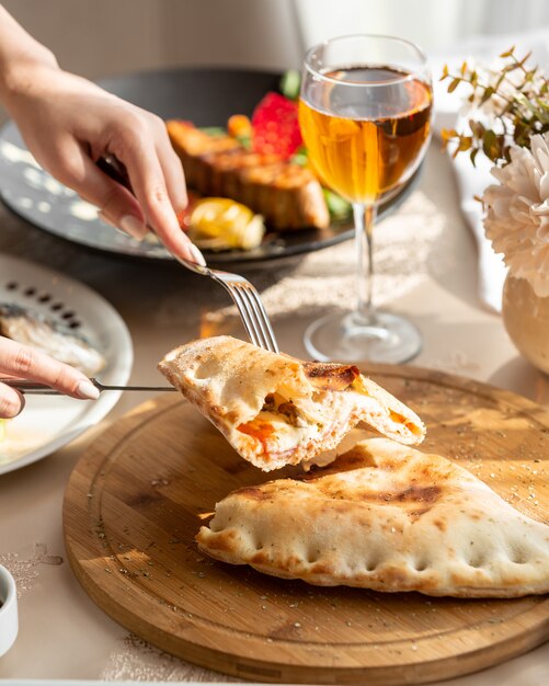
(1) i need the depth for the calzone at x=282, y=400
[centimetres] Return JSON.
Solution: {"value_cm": 82.3}
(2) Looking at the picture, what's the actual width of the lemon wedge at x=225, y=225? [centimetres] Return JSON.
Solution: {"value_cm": 3.4}
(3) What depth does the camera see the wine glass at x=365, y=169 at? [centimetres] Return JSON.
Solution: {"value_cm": 93.0}
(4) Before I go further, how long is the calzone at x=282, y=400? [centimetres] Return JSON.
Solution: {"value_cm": 14.2}
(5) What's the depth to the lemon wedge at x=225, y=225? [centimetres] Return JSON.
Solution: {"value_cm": 106.2}
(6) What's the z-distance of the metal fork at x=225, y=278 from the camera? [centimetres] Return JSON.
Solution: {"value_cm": 90.3}
